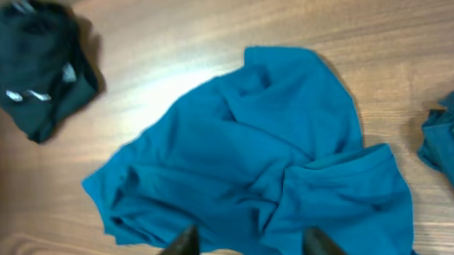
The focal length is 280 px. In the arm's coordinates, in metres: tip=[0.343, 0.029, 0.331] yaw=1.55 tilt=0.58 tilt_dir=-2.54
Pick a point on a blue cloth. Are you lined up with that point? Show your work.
Blue cloth: at (252, 166)
Where the gripper would land: (340, 167)
Error right in the image ≈ -0.142 m
Error up in the image ≈ -0.005 m
Image right, in the arm's axes = (cos(yaw), sin(yaw)) = (cos(1.55), sin(1.55)) = (0.021, 1.000)
Image up, in the arm's axes = (-sin(yaw), cos(yaw)) = (-1.000, 0.021)
Move = error right · image right + error up · image up = -0.142 · (0.021, 1.000) + (-0.005) · (-1.000, 0.021) = (0.002, -0.142) m
New position = tip + move = (0.343, 0.029) + (0.002, -0.142) = (0.345, -0.113) m
Length of the move = √(0.002² + (-0.142)²) = 0.142 m
Lined up (within 0.02 m)? 0.142 ≥ 0.02, so no
